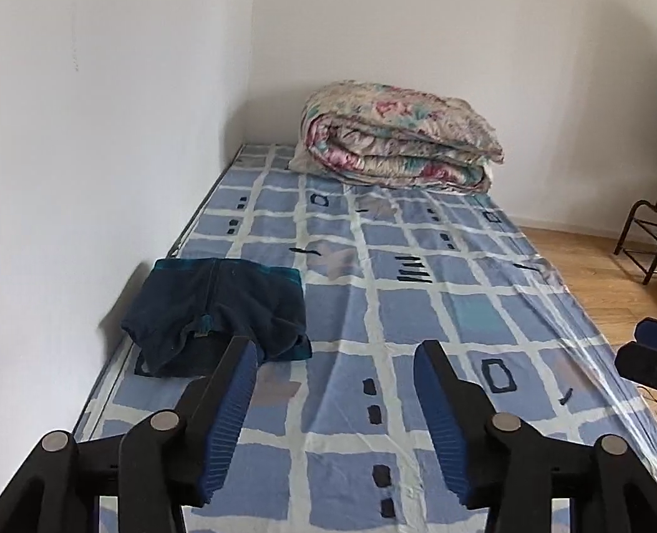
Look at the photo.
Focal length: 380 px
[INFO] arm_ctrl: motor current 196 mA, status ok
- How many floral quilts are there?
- There is one floral quilt.
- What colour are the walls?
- White
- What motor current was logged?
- The logged motor current was 196 mA.
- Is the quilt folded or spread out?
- The quilt is folded.
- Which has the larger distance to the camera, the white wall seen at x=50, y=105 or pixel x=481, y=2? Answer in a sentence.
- Pixel x=481, y=2 is more distant.
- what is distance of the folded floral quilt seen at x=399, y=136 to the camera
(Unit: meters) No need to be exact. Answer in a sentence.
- The folded floral quilt seen at x=399, y=136 sits about 1.2 metres away.
